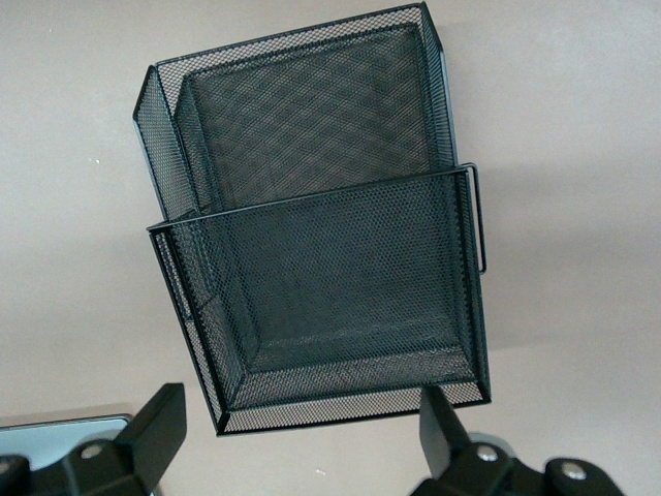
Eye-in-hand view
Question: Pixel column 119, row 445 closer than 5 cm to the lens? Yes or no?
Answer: No.

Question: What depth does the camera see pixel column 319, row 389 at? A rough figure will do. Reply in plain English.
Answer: From the viewpoint of this photo, pixel column 319, row 389 is 39 cm away.

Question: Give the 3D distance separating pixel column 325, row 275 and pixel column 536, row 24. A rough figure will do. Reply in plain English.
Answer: The real-world distance between pixel column 325, row 275 and pixel column 536, row 24 is approximately 34 cm.

